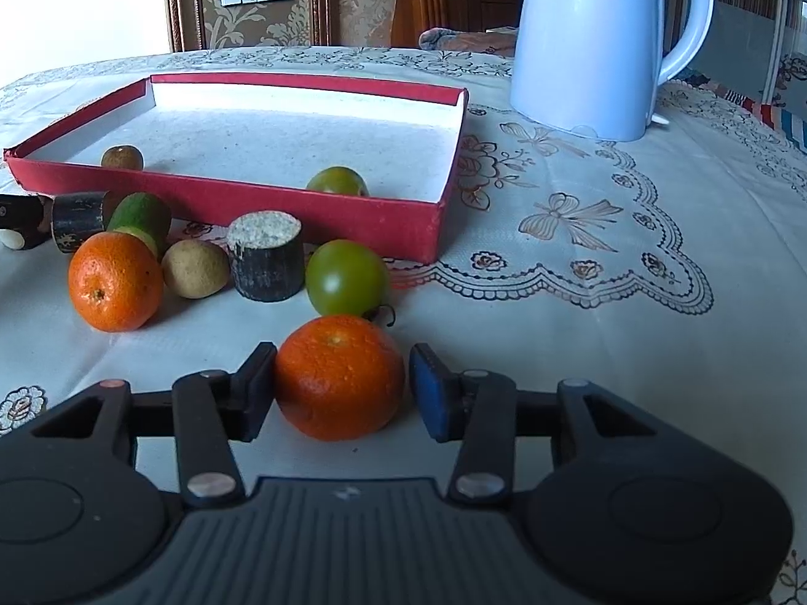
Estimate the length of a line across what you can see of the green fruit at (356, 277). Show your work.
Actual span ~ 3.3 cm
Opposite edges: (305, 276), (389, 279)
Span in the image = sqrt((389 - 305)**2 + (279 - 276)**2) = 84 px
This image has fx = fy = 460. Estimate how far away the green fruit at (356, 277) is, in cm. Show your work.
Depth = focal length * actual span / span in the image = 460 * 3.3 / 84 = 18.1 cm
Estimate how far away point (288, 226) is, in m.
0.20
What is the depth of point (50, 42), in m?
0.81
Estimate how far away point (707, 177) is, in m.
0.30
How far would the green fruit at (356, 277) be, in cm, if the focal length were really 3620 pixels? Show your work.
Depth = focal length * actual span / span in the image = 3620 * 3.3 / 84 = 142.2 cm
